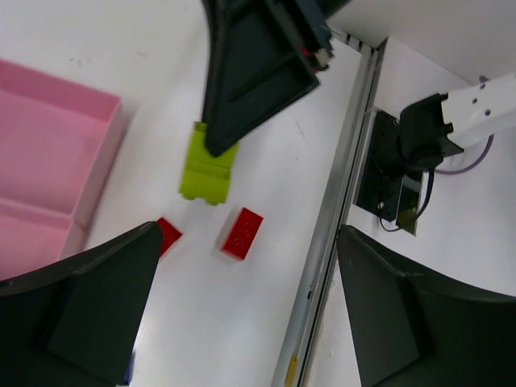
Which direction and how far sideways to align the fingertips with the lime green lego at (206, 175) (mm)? Approximately 28 millimetres to the left.
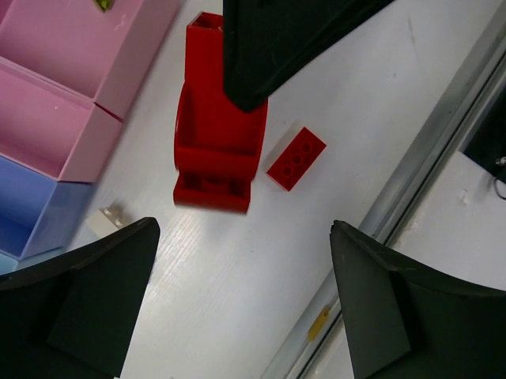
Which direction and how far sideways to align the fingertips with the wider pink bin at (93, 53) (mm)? Approximately 167 millimetres to the left.
